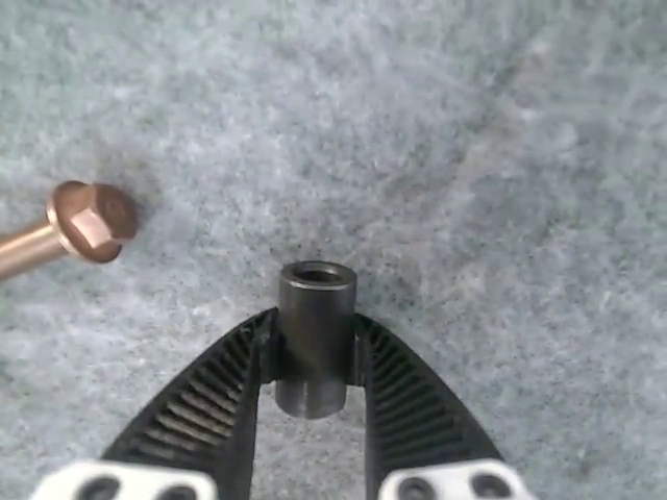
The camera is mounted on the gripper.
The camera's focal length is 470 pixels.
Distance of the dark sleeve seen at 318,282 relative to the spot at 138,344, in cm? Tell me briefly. Best guess: 5.7 cm.
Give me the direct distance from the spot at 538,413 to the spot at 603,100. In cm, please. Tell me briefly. Roughly 8.5 cm in a straight line.
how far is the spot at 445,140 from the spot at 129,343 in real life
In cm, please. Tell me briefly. Best guess: 9.9 cm.
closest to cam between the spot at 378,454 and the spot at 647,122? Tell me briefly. Closer: the spot at 378,454
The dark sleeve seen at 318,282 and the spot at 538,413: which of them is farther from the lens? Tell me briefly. Farther: the spot at 538,413
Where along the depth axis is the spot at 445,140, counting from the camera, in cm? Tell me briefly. 11.3 cm or so.
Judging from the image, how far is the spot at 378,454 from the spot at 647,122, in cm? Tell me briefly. approx 9.8 cm
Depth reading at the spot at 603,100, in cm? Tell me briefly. Roughly 11.0 cm from the viewpoint.
